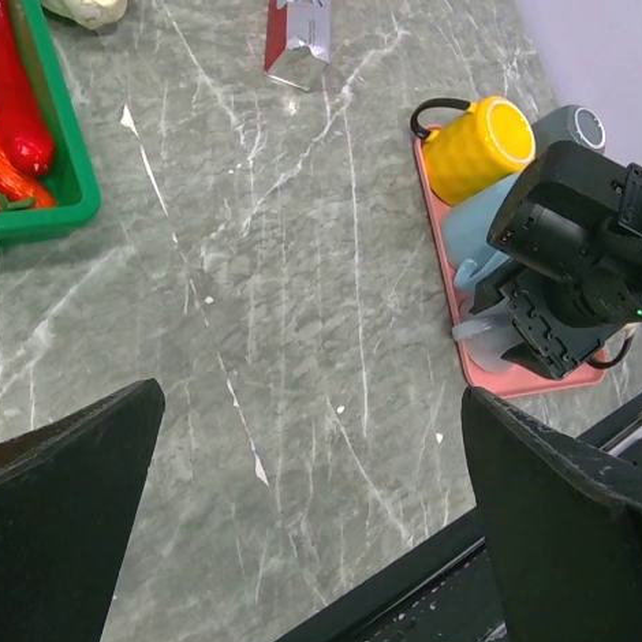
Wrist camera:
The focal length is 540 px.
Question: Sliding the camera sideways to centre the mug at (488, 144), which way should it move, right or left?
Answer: right

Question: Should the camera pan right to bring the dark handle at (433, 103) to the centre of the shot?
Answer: yes

